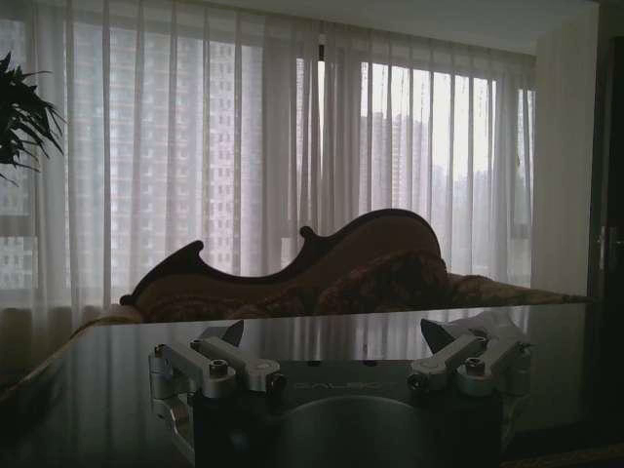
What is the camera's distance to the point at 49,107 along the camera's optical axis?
5.642 feet

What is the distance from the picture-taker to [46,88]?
2198 millimetres

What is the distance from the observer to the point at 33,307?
223.2 cm

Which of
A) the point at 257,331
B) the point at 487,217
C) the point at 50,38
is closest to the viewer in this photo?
the point at 257,331

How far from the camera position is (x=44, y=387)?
1.369 feet

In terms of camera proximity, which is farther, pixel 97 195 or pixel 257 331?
pixel 97 195

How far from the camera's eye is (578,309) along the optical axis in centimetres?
85.6

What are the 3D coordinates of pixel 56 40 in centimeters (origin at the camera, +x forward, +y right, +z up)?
(220.1, -147.9, 113.7)

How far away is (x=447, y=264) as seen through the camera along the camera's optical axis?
2907 millimetres

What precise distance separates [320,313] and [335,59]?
1835 mm

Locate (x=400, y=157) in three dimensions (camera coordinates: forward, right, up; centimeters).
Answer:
(282.3, 64.3, 59.0)

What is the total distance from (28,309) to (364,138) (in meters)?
2.380

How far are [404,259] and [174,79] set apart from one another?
1764mm

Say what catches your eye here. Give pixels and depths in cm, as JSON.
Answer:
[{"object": "tabletop", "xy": [98, 391], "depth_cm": 40.6}]

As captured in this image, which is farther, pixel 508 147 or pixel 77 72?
pixel 508 147

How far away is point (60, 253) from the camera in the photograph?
225.3 cm

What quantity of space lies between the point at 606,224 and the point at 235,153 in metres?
2.176

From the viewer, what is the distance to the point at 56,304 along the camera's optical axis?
2256 millimetres
